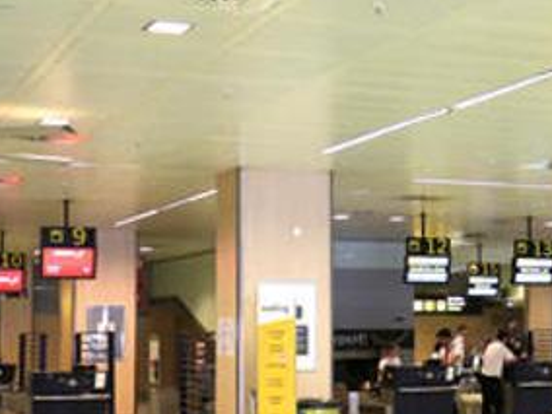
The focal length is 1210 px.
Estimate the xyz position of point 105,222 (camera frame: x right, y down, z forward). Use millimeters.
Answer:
(-2841, 278, 21263)

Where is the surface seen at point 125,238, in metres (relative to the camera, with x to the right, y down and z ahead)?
(-2.69, 0.58, 22.67)

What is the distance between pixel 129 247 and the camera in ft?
74.9

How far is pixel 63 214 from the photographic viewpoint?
19771mm

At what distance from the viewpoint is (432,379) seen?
766 inches

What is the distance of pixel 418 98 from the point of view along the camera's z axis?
10.3 meters

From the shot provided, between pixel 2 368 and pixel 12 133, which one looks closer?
pixel 12 133

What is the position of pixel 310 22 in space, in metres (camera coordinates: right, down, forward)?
(0.22, -1.16, 7.77)

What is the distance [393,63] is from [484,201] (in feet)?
32.5

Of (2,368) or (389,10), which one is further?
(2,368)

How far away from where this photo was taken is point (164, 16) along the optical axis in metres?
7.71

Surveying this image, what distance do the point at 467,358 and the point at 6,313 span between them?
38.4 ft

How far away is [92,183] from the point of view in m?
16.1

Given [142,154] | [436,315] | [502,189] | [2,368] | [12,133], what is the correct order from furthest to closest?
1. [436,315]
2. [2,368]
3. [502,189]
4. [142,154]
5. [12,133]

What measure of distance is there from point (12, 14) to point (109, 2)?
679mm

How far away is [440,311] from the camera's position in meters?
31.0

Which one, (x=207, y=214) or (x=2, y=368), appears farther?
(x=2, y=368)

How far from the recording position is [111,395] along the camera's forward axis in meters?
19.0

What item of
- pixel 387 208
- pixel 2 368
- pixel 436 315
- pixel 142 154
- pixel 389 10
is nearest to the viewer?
pixel 389 10

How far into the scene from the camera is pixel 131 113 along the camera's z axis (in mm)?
11093

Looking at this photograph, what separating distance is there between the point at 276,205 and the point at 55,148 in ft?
9.08

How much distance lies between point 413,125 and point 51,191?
22.1 ft

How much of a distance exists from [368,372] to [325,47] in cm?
2098
